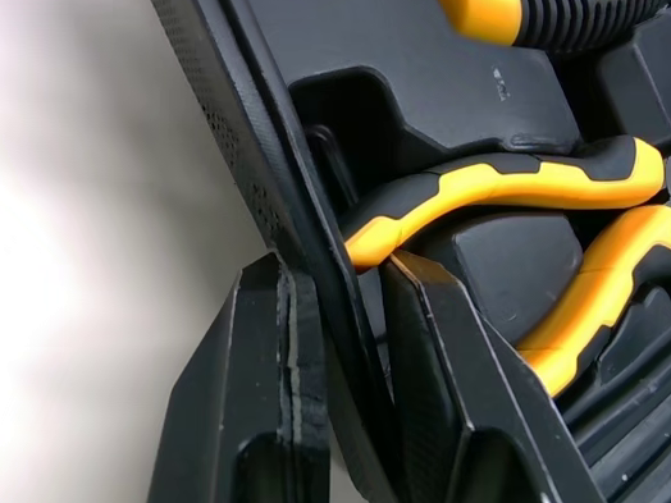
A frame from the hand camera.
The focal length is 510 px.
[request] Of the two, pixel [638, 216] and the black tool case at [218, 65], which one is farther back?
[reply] pixel [638, 216]
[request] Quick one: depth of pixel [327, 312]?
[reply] about 7.9 cm
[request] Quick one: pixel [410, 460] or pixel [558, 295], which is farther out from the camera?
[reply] pixel [558, 295]
